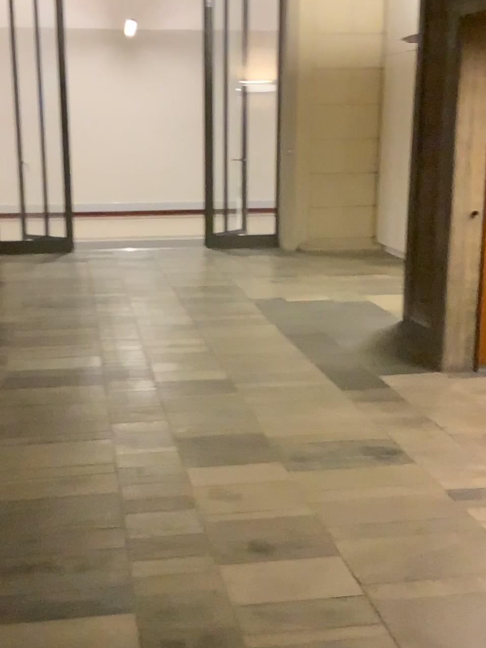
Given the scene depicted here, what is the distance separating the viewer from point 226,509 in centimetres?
330

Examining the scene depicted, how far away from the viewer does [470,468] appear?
3749mm

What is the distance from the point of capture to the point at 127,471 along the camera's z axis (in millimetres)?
3619

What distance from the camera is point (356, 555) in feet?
9.78

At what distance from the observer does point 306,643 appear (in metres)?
2.48

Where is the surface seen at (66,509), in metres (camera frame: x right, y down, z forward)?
(-0.70, 0.74, 3.25)

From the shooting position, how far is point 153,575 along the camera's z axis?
2.81 metres

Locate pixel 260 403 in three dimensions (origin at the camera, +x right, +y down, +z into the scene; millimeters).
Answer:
(98, 437, 4544)

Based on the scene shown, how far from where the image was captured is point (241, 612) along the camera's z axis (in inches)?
103

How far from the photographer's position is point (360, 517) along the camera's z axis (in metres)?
3.26

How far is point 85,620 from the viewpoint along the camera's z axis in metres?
2.55

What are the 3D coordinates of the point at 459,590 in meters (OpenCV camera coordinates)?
(0.71, 0.88, 2.78)
